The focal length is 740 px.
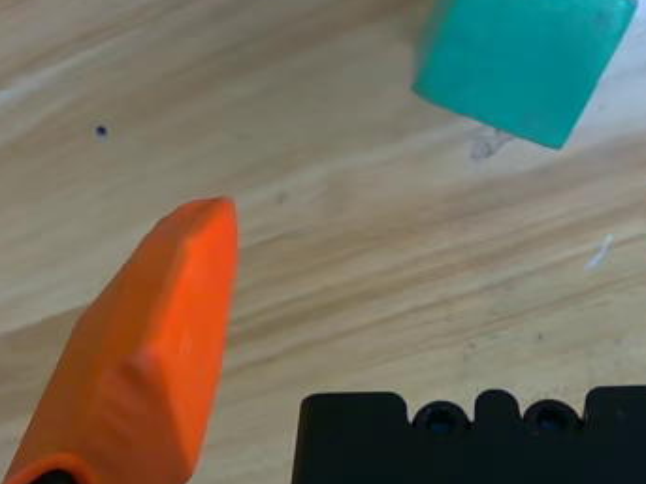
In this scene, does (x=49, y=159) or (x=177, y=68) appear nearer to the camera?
(x=177, y=68)

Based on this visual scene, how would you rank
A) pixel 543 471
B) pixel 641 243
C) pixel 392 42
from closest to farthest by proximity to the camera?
pixel 543 471 < pixel 392 42 < pixel 641 243

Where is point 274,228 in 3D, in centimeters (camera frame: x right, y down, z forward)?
(-1.6, -0.5, 24.7)

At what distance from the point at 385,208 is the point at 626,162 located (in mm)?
76

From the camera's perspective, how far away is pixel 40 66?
0.755ft

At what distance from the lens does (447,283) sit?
24.8cm

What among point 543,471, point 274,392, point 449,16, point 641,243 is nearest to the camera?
point 543,471

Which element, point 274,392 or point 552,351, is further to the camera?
point 274,392

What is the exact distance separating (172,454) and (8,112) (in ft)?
0.553

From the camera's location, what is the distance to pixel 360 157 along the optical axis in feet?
0.753

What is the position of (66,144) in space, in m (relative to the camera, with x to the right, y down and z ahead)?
(-0.081, -0.031, 0.242)

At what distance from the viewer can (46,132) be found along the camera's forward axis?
0.792 ft

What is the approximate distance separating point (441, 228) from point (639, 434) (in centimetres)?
16.6

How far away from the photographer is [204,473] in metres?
0.311

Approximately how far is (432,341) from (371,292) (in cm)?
2.9

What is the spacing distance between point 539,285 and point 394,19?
0.101 metres

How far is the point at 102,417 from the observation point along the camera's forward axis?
9.3cm

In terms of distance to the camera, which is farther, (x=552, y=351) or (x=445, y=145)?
(x=552, y=351)

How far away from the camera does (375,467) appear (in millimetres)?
74

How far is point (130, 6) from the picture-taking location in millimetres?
216

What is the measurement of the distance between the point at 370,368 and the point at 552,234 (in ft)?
0.273

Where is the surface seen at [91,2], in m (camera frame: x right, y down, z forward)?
(-0.067, -0.069, 0.217)

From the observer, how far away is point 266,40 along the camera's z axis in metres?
0.215
